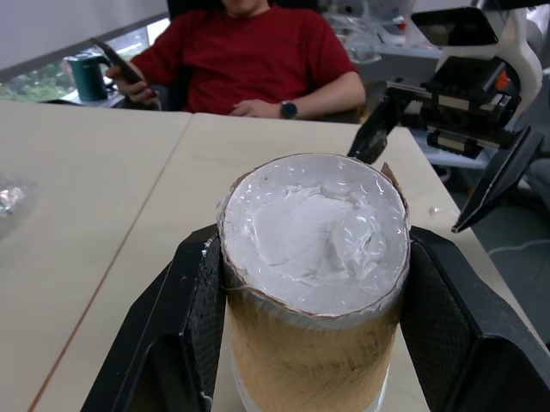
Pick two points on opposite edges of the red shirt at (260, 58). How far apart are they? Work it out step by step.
True size ~ 55.4 cm
Endpoints: (139, 67), (345, 53)
Size in pixels = sqrt((345 - 139)**2 + (67 - 53)**2) = 206 px
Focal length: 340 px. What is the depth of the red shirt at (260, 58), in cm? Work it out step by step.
Distance from the camera = focal length * true size / size in pixels = 340 * 55.4 / 206 = 91.4 cm
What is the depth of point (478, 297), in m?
0.06
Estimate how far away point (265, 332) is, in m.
0.08
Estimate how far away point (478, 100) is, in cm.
19.5
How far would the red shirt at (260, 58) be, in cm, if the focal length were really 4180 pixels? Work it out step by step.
Distance from the camera = focal length * true size / size in pixels = 4180 * 55.4 / 206 = 1124.1 cm
